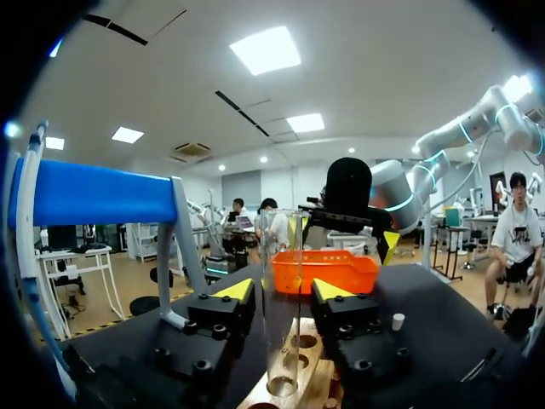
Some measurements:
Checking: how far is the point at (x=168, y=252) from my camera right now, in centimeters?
approximately 26.3 cm

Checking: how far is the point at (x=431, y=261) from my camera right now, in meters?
approximately 2.403 m

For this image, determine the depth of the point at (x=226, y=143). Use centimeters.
approximately 371.8 cm

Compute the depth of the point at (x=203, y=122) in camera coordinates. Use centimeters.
approximately 264.7 cm

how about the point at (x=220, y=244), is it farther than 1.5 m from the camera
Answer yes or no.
yes

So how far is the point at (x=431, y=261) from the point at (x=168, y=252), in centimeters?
approximately 374.7 cm

